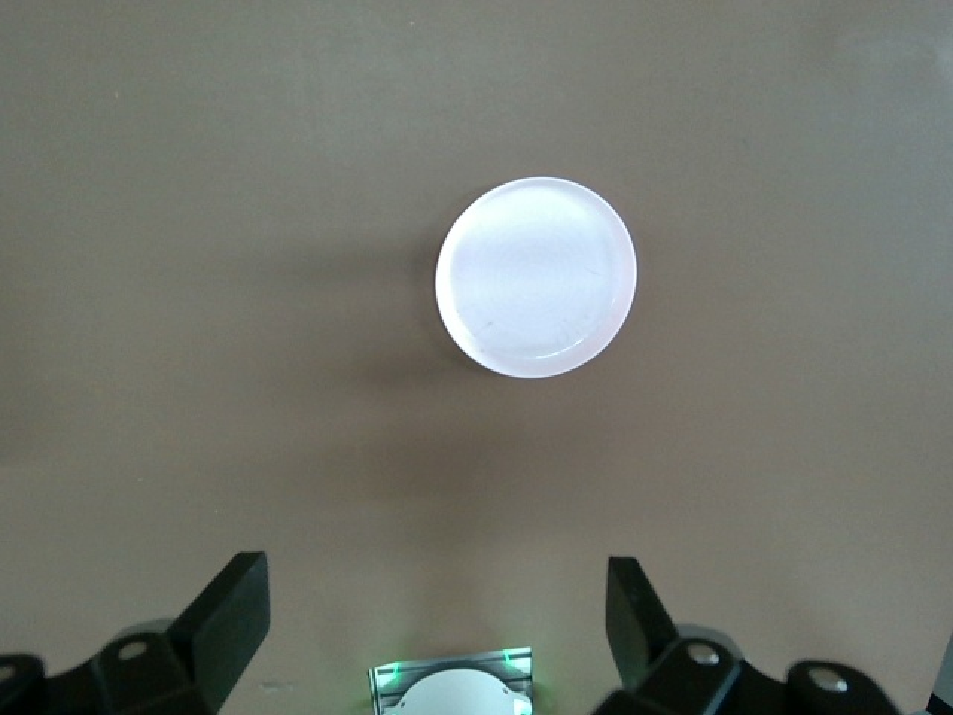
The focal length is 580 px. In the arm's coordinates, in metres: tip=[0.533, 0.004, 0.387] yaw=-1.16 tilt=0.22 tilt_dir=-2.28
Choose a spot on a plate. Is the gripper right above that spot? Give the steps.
Plate: at (538, 268)
Where the gripper would land: (421, 295)
Offset right in the picture ≈ 0.109 m
Offset up in the picture ≈ 0.021 m
Picture right, in the arm's axes = (cos(yaw), sin(yaw)) = (cos(-1.16), sin(-1.16)) = (0.399, -0.917)
Picture up, in the arm's axes = (-sin(yaw), cos(yaw)) = (0.917, 0.399)
Move = offset right × picture right + offset up × picture up = 0.109 × (0.399, -0.917) + 0.021 × (0.917, 0.399) = (0.063, -0.092) m
Target = tip + move = (0.533, 0.004) + (0.063, -0.092) = (0.596, -0.088) m
Length of the move = √(0.063² + (-0.092)²) = 0.112 m
Lined up (within 0.02 m)? 0.112 ≥ 0.02, so no
